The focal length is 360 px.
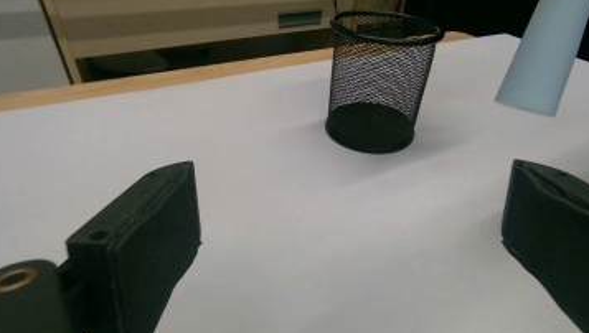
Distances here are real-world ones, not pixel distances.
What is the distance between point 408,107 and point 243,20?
1.297m

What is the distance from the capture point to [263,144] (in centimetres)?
31.4

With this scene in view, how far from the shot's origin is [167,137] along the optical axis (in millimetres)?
320

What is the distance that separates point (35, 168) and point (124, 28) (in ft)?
3.841

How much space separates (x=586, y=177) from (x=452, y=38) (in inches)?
16.38

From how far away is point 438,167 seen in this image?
0.290 metres

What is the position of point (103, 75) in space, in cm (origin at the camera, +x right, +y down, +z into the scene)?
(-88.6, -42.6, 168.8)

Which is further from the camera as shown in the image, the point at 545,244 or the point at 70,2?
the point at 70,2

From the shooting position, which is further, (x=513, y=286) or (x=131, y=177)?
(x=131, y=177)

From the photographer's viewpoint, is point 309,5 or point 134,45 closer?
point 134,45

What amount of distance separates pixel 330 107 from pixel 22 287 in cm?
28.1

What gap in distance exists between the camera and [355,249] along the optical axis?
0.723ft

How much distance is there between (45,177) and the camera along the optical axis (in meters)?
0.276

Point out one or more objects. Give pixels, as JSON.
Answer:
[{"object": "mesh cup", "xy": [383, 83]}]

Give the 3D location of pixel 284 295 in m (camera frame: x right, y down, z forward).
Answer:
(-0.005, 0.070, 0.195)

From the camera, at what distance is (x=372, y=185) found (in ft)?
0.886

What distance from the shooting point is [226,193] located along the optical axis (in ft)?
0.860

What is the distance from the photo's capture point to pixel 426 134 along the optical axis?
331mm
